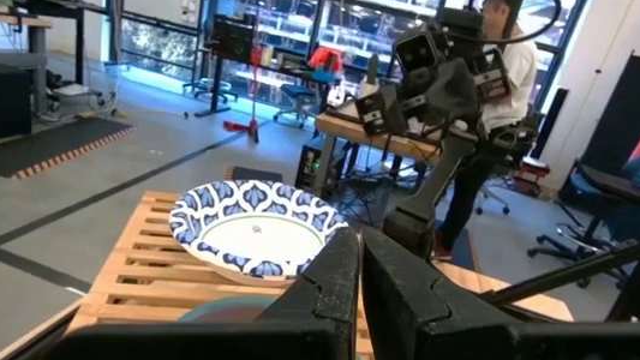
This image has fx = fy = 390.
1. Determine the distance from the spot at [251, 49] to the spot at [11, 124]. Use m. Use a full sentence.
The direct distance between the spot at [251, 49] and the spot at [11, 124] works out to 2.38 m.
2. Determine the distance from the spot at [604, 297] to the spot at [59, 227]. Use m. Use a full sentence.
The direct distance between the spot at [604, 297] and the spot at [59, 227] works out to 3.47 m.
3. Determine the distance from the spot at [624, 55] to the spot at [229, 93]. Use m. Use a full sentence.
The direct distance between the spot at [624, 55] and the spot at [229, 93] works out to 4.73 m.
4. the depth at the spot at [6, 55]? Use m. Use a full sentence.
The z-distance from the camera to the spot at [6, 55] is 2.87 m.
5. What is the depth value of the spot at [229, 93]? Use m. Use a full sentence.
The range from the camera to the spot at [229, 93] is 4.79 m.
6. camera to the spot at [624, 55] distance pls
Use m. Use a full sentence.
The spot at [624, 55] has a depth from the camera of 4.49 m.
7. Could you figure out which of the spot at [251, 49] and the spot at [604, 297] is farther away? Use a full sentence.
For the spot at [251, 49] versus the spot at [604, 297], the deeper object is the spot at [251, 49].
